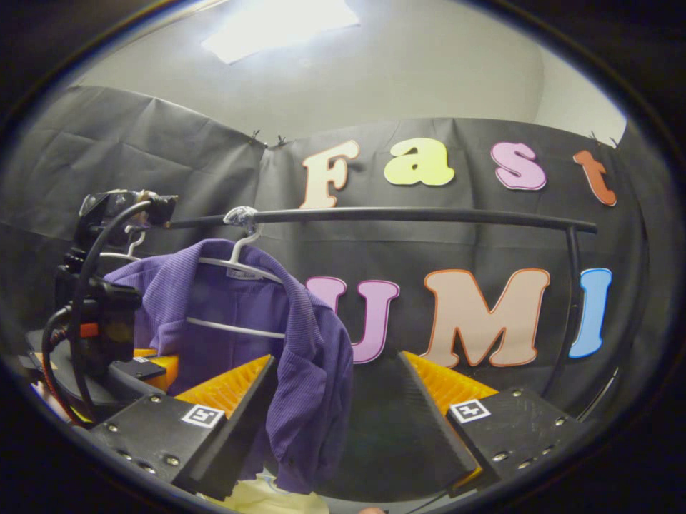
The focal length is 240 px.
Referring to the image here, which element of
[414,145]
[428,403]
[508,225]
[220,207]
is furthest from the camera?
[220,207]

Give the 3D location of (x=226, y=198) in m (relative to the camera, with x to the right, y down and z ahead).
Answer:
(-0.493, -0.287, 0.856)

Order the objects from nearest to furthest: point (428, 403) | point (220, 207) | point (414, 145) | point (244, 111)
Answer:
1. point (428, 403)
2. point (414, 145)
3. point (220, 207)
4. point (244, 111)

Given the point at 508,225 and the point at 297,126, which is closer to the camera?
the point at 508,225

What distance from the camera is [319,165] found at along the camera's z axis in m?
0.897

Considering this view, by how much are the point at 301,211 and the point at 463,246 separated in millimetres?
461

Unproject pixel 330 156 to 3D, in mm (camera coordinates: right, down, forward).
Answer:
(-49, -487, 887)

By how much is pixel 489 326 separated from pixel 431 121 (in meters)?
0.886

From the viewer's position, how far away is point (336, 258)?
0.718 m

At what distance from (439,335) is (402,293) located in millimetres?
164

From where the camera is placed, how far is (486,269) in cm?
50.9

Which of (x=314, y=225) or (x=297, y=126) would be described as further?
(x=297, y=126)

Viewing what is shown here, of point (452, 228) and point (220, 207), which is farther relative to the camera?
point (220, 207)

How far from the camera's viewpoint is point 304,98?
3.064ft

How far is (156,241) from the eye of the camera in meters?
0.578

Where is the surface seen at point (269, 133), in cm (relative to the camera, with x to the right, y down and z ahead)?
(-44.9, -87.5, 117.2)

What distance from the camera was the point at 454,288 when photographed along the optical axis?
1.688 feet

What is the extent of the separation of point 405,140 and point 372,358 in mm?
882

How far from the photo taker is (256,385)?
93 millimetres

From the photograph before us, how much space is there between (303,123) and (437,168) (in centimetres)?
84.7

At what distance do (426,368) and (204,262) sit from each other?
0.940 feet

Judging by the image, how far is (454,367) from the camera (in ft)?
1.575

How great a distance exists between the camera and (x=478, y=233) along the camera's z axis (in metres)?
0.546
